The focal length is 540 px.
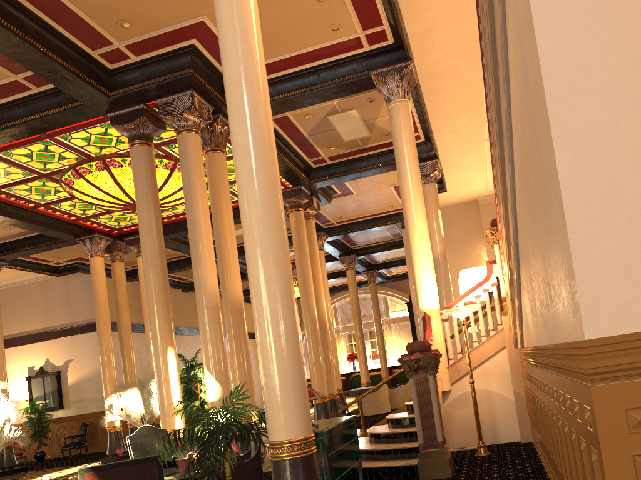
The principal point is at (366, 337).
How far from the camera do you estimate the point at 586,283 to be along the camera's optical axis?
7.81 ft

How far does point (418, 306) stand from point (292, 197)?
19.5 feet

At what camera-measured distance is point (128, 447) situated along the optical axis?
6479mm

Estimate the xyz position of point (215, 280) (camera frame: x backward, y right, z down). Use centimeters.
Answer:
(-819, -224, -84)

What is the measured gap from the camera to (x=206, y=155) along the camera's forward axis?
9084mm

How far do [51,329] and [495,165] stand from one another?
17962 millimetres

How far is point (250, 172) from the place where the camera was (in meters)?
4.23

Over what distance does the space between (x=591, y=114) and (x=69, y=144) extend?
10.1 m

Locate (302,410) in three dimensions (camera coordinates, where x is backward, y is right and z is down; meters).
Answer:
(-4.17, -0.46, 0.57)

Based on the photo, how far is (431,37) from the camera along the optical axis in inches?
332

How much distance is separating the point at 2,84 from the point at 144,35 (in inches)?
94.0

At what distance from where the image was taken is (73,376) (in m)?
18.4

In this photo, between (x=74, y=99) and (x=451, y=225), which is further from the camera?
(x=451, y=225)

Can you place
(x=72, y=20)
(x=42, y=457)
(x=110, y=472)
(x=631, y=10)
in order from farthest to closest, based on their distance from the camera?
(x=42, y=457)
(x=72, y=20)
(x=110, y=472)
(x=631, y=10)

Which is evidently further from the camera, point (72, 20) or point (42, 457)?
point (42, 457)

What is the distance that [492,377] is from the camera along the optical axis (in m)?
8.04

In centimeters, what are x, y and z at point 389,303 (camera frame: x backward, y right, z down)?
(-2966, 137, -182)

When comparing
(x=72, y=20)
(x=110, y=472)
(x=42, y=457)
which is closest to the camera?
(x=110, y=472)

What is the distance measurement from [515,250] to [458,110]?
673cm

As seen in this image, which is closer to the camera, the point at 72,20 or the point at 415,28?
the point at 72,20

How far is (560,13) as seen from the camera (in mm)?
2441

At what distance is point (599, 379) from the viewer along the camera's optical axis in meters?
2.34

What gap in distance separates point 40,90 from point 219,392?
5.23 meters
